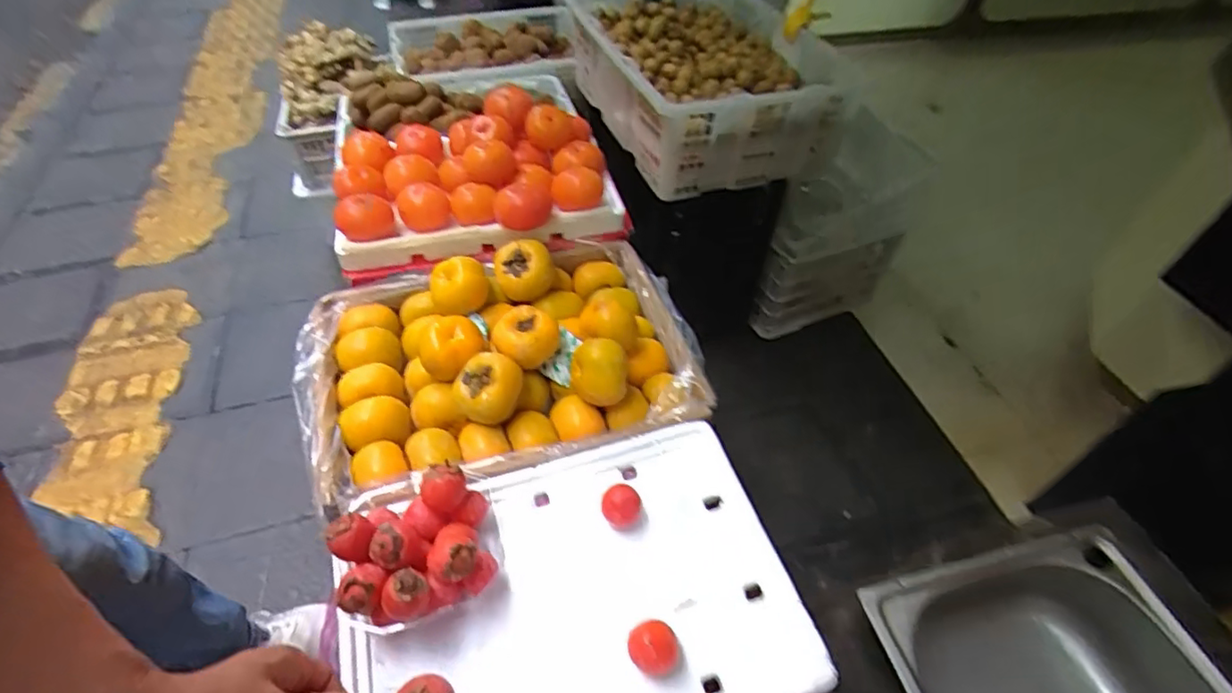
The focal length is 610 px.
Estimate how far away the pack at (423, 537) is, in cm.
58.6
